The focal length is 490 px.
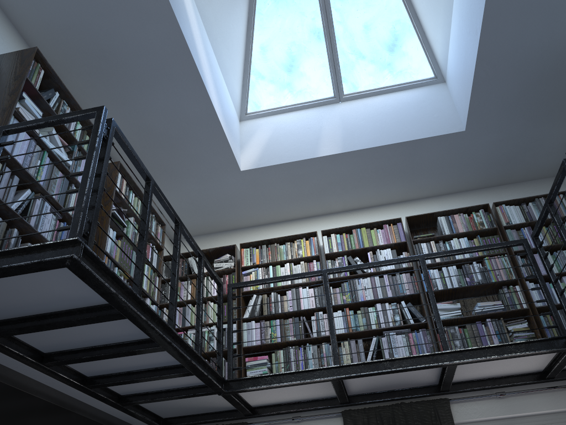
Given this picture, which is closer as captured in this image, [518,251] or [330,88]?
[518,251]

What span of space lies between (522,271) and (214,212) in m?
3.20

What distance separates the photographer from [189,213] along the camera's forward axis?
549 cm

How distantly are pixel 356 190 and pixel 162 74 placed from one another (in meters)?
2.46

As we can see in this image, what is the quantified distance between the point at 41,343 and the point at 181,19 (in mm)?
2402

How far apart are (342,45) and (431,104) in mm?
1090

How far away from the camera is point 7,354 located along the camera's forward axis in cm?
285

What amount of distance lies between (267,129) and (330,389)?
2637mm

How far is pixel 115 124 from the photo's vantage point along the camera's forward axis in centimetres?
269

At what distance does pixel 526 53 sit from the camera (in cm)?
401

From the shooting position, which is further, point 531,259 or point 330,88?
point 330,88

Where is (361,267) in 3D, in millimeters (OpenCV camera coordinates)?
(672, 641, 4208)

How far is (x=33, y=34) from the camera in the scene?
3.55 m

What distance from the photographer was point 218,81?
4586mm

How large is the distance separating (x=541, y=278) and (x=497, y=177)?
1.74 metres

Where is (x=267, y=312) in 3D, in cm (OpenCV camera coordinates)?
(-15, 119, 484)

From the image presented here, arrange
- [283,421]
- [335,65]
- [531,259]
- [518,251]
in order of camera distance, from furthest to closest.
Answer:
[335,65], [518,251], [283,421], [531,259]

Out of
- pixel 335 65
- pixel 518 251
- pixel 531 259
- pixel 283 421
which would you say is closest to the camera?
pixel 531 259

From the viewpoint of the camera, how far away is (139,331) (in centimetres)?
292

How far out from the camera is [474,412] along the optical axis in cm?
424

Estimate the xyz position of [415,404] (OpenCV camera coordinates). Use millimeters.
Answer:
(1159, 1841, 4271)

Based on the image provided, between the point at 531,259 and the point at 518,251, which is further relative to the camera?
the point at 518,251

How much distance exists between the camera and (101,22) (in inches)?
138
